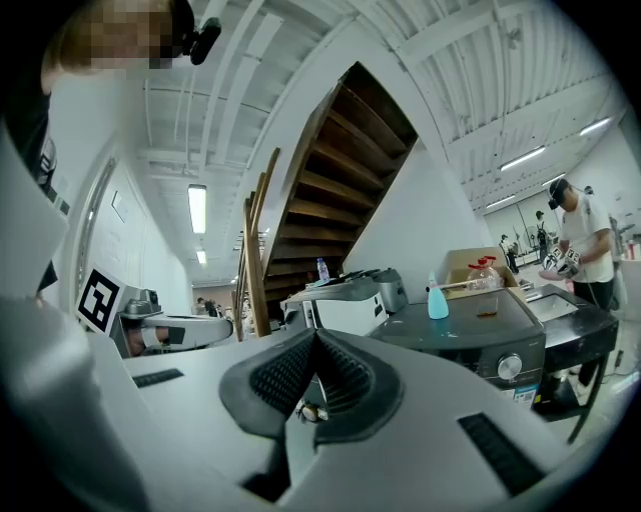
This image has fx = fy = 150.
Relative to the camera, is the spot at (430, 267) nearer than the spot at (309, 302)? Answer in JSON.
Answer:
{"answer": false}
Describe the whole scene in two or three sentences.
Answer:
A wide fisheye view shows a bright indoor workspace with white walls, a white ribbed ceiling and strip lights. Dark gripper fingers are in the foreground, with a black appliance holding bottles and a cardboard box behind them to the right, and the underside of some steps rising in the background. A person in a white shirt and dark cap stands at the right, and another person, whose face is blurred out, is partly visible at the upper left.
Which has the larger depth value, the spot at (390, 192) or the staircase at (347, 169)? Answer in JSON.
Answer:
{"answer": "spot at (390, 192)"}
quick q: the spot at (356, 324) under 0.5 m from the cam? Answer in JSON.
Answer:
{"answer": false}
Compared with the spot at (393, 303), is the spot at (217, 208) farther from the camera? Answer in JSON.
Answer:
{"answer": true}
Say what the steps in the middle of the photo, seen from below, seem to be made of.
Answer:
Brown wood
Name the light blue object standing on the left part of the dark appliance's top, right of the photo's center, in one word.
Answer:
Bottle
